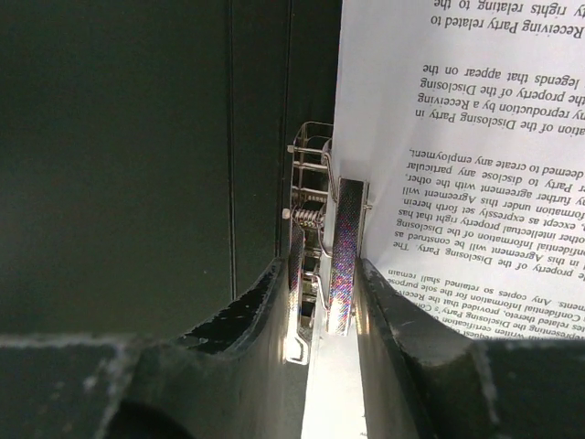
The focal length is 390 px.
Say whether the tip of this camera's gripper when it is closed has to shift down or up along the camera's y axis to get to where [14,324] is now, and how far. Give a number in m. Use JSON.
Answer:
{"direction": "down", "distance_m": 0.046}

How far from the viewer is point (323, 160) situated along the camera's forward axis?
0.131 m

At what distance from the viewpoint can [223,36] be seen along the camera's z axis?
0.131 meters

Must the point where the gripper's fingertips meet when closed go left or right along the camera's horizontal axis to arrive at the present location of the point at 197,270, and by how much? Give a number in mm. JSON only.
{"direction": "left", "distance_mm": 54}

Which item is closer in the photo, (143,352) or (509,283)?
(143,352)

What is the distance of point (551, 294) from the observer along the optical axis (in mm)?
129

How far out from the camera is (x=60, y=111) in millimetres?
166

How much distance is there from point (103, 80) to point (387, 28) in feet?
0.350

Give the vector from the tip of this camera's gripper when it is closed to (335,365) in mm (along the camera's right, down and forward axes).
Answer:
(7, 45, 18)

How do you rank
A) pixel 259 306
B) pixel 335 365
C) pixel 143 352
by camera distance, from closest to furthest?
pixel 143 352, pixel 259 306, pixel 335 365

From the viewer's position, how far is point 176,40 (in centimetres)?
13.7

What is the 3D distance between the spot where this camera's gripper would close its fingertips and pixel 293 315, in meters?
0.027

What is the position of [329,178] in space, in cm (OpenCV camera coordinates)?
(1.3, -1.3, 13.0)

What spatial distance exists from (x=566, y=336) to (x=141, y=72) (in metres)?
0.182

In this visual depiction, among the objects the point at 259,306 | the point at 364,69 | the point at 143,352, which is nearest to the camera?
the point at 143,352

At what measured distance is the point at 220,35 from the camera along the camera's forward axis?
0.131 meters

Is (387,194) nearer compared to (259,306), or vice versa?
(259,306)

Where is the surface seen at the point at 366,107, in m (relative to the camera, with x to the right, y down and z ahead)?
(0.023, -0.035, 0.120)

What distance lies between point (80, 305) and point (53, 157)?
0.085 metres

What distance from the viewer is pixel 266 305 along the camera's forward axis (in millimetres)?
96

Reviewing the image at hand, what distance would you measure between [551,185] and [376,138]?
0.056 meters

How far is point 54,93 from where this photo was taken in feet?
0.537

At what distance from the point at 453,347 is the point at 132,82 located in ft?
0.462

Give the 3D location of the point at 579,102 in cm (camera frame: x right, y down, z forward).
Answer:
(8.1, -3.3, 10.3)

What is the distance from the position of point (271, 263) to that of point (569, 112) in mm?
102

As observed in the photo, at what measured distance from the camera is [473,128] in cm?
11.3

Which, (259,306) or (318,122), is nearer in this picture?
(259,306)
